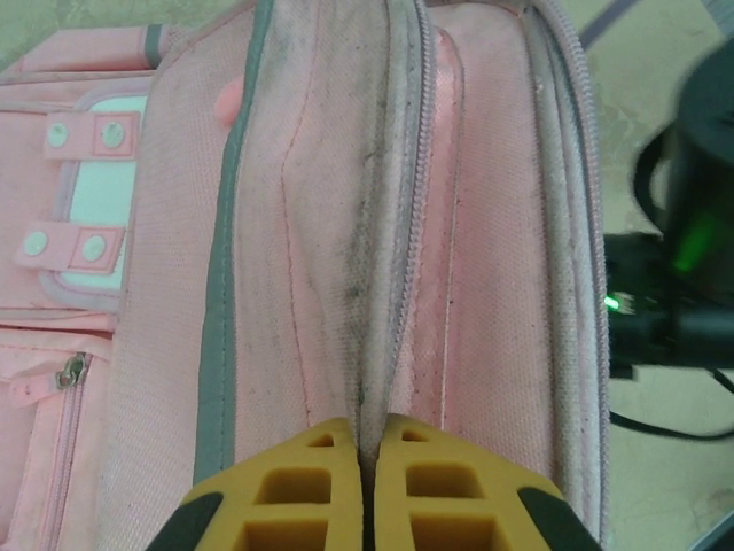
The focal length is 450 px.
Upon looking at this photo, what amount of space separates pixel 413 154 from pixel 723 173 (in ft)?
0.26

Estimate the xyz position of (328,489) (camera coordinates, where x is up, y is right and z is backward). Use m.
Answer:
(-0.035, -0.005, -0.071)

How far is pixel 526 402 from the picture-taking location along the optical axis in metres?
0.09

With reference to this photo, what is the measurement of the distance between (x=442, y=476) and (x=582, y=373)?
0.04m

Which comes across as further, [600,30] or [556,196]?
[600,30]

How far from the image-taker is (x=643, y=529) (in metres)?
0.35

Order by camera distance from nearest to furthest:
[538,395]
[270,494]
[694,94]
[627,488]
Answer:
[270,494] → [538,395] → [694,94] → [627,488]

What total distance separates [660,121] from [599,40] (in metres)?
0.10

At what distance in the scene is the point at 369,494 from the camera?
0.241 feet

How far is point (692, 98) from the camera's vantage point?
0.382 feet

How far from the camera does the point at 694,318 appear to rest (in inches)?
6.07

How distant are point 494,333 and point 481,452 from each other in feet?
0.10

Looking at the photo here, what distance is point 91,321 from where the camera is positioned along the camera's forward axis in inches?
9.14

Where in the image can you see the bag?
(287, 254)

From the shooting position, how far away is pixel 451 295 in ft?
0.35

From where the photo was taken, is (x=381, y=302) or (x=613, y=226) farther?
(x=613, y=226)

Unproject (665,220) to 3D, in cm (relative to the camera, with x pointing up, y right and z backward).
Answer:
(1.6, 9.5, -13.8)

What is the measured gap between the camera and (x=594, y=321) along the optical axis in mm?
91
